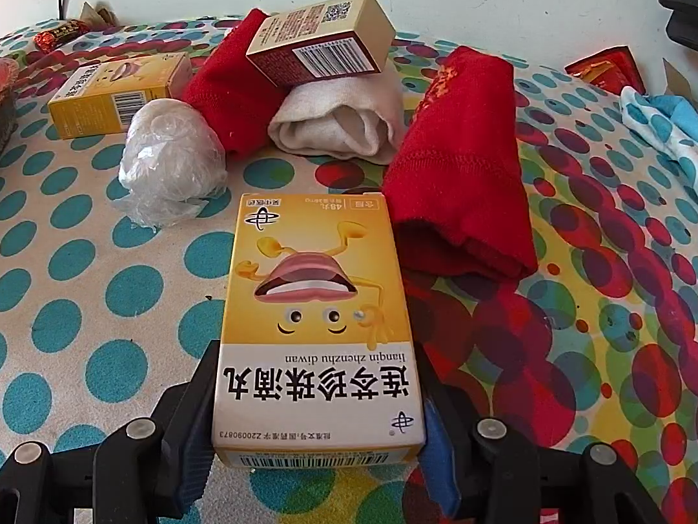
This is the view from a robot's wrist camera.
**In standard image coordinates, is the x value of the spotted cloth at (26, 331) greater than half the image width?**
no

**For a grab at the centre of this view, which way should the robot correct to get the red sock at (459, 163), right or left?**
right

**Does a leftward nudge carry the red sock at (459, 163) toward the centre or away from the centre of the image?**
toward the centre

